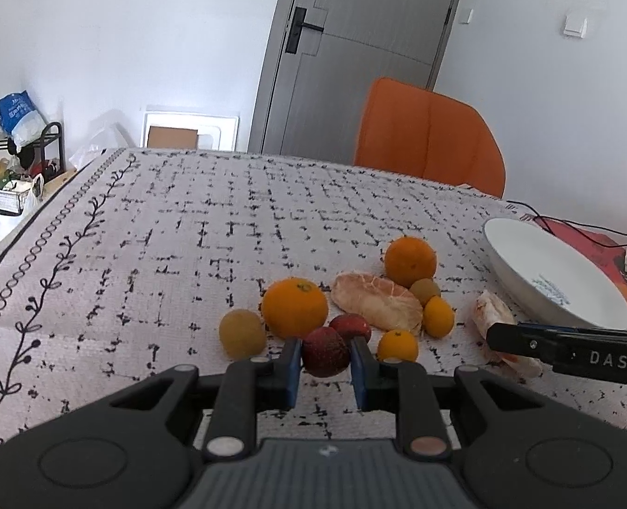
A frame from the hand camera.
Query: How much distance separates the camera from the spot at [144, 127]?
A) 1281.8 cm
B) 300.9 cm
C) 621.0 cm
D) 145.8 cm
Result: D
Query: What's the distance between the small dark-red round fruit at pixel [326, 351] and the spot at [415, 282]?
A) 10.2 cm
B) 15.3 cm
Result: B
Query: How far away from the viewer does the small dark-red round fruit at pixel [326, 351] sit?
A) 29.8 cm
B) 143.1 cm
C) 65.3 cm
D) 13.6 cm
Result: D
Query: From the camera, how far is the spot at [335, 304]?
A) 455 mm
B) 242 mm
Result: B
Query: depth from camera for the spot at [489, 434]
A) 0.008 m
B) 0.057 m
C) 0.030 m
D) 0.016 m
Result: B
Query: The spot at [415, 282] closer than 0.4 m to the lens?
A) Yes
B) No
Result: A
